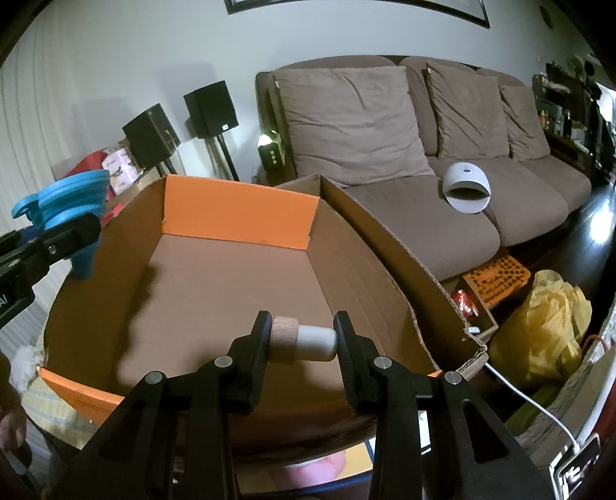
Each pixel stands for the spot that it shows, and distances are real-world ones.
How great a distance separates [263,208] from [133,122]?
75.7 centimetres

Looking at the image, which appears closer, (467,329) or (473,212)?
(467,329)

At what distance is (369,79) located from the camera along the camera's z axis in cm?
71.7

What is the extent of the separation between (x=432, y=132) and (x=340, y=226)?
91.9 centimetres

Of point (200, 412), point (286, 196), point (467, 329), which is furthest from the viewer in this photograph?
point (286, 196)

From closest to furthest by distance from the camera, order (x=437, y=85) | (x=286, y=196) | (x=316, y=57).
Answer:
(x=286, y=196) → (x=437, y=85) → (x=316, y=57)

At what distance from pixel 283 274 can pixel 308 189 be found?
0.476 feet

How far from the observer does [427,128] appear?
32.78 inches

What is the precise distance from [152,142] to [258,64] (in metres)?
0.60

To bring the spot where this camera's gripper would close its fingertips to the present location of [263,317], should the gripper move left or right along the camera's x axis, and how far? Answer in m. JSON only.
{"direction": "left", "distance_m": 0.019}

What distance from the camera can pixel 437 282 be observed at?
163 millimetres

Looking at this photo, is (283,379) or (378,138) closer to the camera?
(283,379)

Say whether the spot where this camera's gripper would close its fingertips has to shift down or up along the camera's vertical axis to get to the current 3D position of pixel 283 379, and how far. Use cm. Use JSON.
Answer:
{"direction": "down", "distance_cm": 7.9}

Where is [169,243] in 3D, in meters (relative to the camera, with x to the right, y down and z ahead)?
(-0.182, -0.017, 0.290)

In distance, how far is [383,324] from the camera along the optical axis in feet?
0.67

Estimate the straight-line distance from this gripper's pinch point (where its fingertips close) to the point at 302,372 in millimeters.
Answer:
114

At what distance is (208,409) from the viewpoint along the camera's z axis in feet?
0.18

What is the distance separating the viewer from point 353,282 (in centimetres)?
26.2

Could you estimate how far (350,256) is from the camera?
274 mm

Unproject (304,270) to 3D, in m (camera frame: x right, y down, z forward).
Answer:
(0.004, 0.023, 0.347)

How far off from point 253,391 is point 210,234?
298mm

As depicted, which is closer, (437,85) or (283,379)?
(283,379)

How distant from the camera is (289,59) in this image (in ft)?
2.71

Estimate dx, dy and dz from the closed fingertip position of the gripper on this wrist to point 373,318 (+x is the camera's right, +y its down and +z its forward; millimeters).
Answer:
(69, 26, 92)

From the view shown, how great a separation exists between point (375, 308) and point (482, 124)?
1.18 metres

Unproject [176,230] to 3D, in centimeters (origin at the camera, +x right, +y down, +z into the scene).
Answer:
(-18.2, -3.6, 30.9)

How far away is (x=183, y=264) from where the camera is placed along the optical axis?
26.9cm
